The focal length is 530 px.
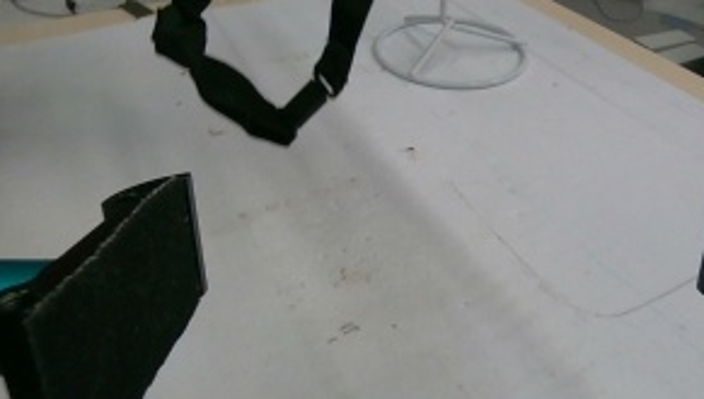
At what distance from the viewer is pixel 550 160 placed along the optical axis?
345 mm

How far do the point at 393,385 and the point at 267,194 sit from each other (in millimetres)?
144

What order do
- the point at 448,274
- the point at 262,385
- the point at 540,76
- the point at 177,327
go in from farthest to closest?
the point at 540,76, the point at 448,274, the point at 262,385, the point at 177,327

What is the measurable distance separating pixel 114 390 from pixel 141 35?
49.7 cm

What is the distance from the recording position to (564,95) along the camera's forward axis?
0.407 m

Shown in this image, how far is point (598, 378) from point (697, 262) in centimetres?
10.3

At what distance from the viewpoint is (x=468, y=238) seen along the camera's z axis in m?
0.294

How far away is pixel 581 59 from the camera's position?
454mm

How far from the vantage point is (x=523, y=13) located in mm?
535

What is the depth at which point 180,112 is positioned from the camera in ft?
1.307

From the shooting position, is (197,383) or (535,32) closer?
(197,383)

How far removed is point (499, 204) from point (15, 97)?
37.2 cm

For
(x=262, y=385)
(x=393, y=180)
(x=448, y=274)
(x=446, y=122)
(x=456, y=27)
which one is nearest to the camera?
(x=262, y=385)

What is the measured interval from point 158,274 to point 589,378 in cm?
21.2

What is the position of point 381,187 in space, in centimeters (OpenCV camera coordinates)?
(1.9, -0.8, 32.8)

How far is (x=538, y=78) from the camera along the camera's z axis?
16.86 inches

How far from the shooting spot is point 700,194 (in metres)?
0.315

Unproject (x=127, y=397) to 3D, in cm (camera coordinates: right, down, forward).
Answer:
(-2.8, 2.5, 7.1)

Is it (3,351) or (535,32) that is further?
(535,32)

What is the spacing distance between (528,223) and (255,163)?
0.580 feet

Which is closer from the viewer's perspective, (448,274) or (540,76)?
(448,274)

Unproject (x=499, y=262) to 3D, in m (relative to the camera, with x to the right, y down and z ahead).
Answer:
(0.080, 0.034, 0.280)

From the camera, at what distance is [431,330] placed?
25.1 cm
